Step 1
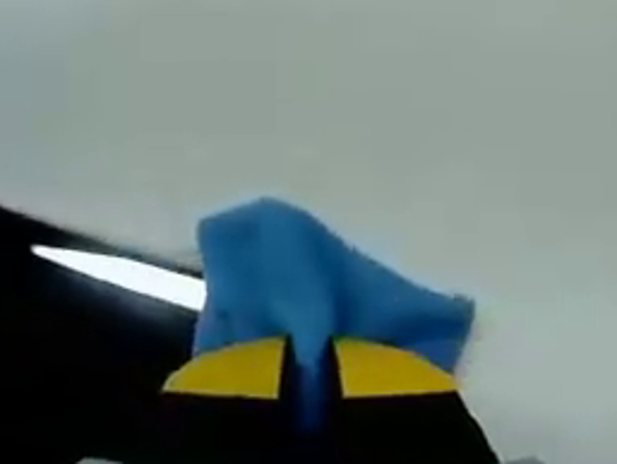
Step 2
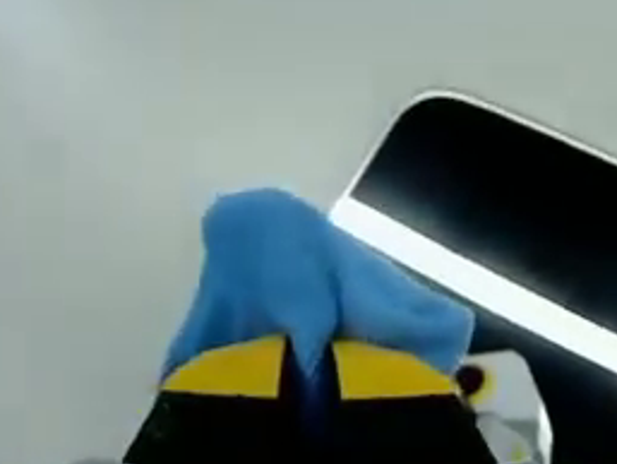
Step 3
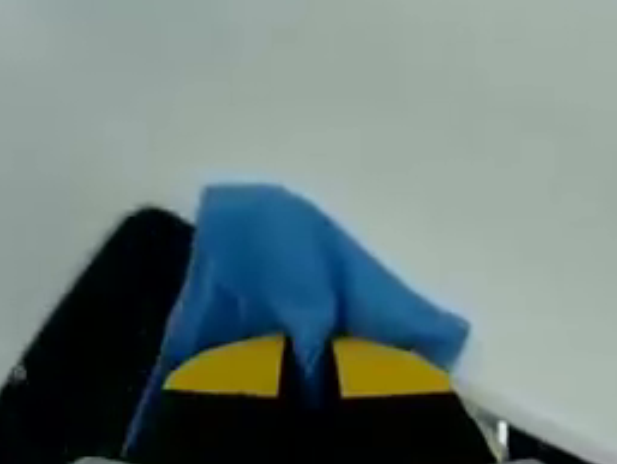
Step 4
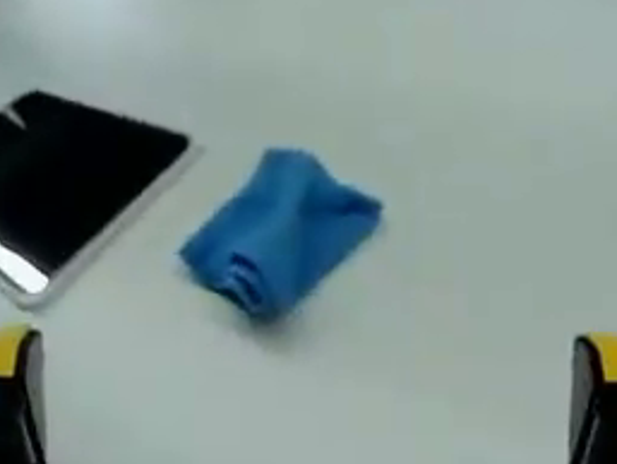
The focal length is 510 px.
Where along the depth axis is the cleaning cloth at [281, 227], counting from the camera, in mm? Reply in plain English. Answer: Around 233 millimetres.
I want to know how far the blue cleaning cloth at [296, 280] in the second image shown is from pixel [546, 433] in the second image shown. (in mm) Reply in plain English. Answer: Somewhere around 79 millimetres.
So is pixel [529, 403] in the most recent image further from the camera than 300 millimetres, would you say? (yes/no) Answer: No.
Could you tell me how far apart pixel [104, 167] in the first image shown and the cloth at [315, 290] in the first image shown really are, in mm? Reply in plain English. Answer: Around 112 millimetres, point to point.
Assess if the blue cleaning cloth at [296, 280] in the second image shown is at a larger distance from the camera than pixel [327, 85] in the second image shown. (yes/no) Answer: No.
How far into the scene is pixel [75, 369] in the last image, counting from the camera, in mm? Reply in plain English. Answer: I'd say 221 millimetres.
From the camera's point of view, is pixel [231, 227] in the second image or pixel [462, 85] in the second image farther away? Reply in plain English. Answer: Probably pixel [462, 85] in the second image.
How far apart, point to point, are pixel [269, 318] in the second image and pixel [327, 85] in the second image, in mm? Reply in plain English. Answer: Roughly 91 millimetres.
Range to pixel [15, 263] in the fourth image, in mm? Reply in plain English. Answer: Its depth is about 265 millimetres.
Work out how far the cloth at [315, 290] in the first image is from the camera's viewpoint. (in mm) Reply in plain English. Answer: Maybe 120 millimetres.
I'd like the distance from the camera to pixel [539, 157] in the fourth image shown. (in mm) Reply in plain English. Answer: Approximately 288 millimetres.
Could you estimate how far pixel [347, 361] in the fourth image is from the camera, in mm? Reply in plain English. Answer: The camera is 216 millimetres from pixel [347, 361] in the fourth image.
